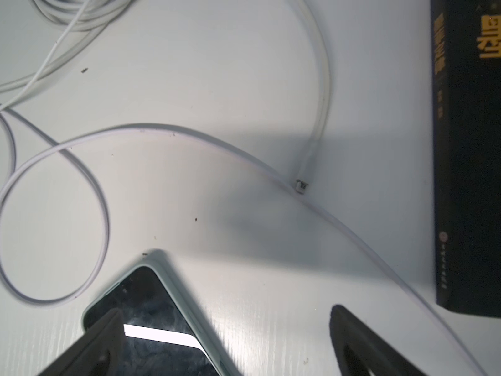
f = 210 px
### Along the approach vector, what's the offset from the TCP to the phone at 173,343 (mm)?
30 mm.

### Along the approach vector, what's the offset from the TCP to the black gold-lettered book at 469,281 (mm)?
33 mm.

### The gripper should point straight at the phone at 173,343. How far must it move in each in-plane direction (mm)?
Left 35 mm and down 73 mm.

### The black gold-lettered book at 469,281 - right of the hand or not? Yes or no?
Yes.

